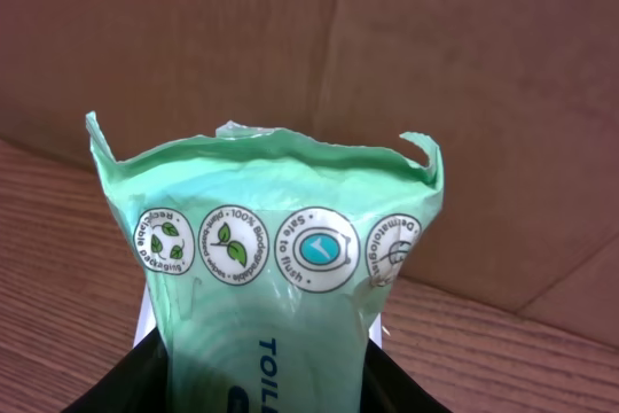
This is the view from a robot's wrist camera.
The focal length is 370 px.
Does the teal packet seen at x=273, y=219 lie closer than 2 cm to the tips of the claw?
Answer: no
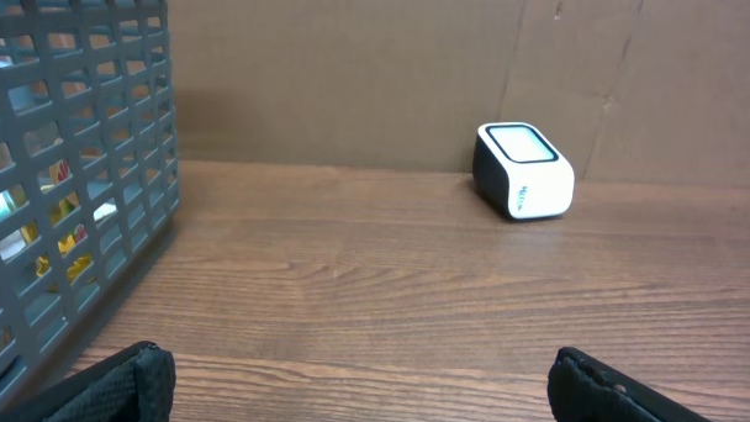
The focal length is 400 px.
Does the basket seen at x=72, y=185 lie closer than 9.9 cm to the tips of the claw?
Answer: no
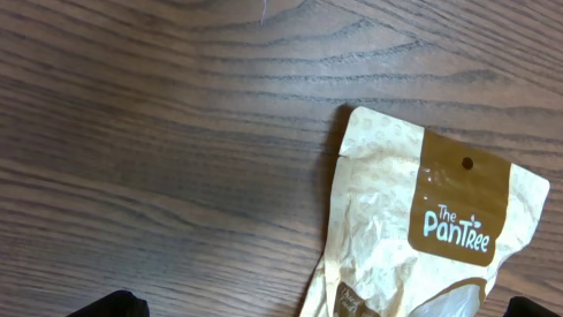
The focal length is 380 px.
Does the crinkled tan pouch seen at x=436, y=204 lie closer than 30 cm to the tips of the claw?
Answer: yes
